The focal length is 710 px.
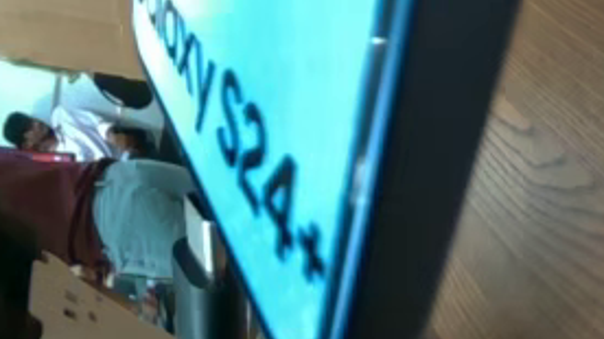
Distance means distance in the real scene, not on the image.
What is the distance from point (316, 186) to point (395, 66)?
0.035ft

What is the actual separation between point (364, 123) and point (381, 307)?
0.013 m

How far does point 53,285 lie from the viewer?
1.082 feet

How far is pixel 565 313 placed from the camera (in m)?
0.442

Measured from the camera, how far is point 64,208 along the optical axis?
196.2cm

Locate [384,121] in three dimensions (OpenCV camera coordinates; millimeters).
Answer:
(4, -3, 39)

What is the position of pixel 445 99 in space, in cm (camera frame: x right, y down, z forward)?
(0.8, -0.4, 3.9)

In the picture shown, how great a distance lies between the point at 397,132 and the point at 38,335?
0.300 m

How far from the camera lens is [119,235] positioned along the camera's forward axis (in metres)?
1.946

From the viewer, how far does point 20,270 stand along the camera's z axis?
32.0 cm

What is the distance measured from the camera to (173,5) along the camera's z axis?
78mm

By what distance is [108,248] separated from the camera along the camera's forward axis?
194.7cm

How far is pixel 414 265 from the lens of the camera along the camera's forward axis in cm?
4.4

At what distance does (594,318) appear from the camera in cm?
42.2

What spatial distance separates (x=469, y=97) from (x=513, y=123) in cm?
48.9

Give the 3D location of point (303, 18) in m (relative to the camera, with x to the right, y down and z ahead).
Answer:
(0.000, -0.010, 0.046)
